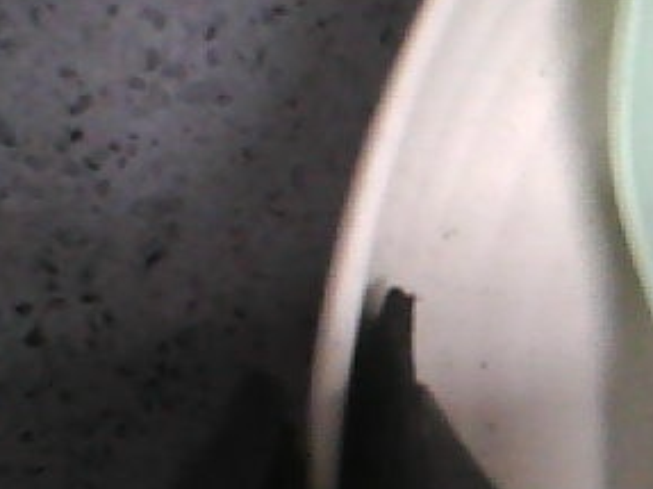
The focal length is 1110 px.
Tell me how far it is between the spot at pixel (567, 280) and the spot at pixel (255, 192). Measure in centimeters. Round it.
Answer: 5
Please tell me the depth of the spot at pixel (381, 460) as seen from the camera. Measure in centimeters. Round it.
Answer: 11
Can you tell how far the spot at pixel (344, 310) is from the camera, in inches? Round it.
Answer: 5
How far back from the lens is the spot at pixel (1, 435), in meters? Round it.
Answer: 0.13
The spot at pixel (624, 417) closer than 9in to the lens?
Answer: yes
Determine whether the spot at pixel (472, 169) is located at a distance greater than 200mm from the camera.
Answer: no
